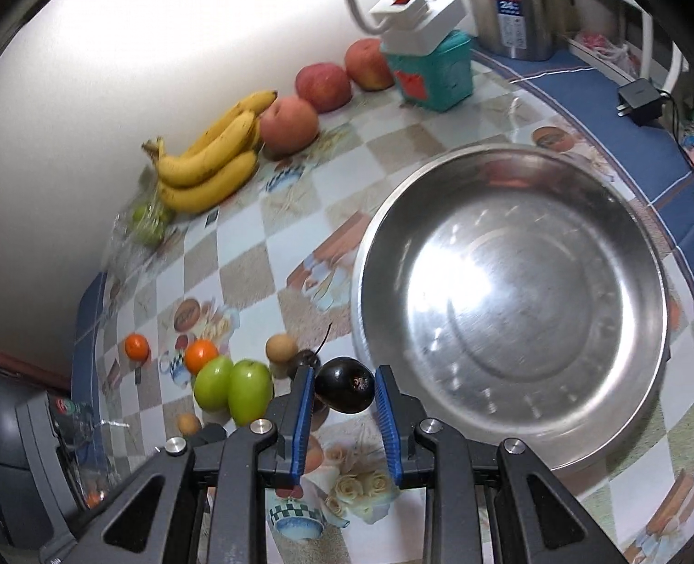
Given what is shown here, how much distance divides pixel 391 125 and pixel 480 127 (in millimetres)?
98

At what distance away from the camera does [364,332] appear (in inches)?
6.74

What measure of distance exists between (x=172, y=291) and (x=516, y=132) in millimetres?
441

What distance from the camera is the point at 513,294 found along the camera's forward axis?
0.17 metres

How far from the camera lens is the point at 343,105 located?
0.33m

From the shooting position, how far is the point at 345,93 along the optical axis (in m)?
0.31

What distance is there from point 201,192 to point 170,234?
0.11m

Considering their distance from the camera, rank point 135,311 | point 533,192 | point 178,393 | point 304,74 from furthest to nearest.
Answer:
point 135,311
point 304,74
point 178,393
point 533,192

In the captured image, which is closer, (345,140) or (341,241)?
(341,241)

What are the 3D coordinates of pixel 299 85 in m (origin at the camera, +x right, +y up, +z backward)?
(-0.061, 0.264, -0.306)

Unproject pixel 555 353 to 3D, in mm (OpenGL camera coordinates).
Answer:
(140, -45, -146)

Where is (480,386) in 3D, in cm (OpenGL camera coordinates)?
(8.7, -6.7, -16.0)

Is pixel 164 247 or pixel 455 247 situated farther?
pixel 164 247

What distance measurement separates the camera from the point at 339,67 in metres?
0.29

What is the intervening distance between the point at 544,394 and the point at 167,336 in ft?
1.26

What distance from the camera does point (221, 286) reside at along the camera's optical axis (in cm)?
27.9

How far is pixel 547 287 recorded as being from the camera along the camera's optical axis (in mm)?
164

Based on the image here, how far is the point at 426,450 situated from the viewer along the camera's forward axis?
0.07 metres

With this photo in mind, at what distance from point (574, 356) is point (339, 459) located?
0.597ft

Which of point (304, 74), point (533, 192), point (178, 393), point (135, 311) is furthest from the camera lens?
point (135, 311)

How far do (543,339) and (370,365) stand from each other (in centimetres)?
11.9

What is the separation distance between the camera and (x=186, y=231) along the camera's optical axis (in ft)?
1.16

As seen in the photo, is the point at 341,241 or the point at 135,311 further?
the point at 135,311
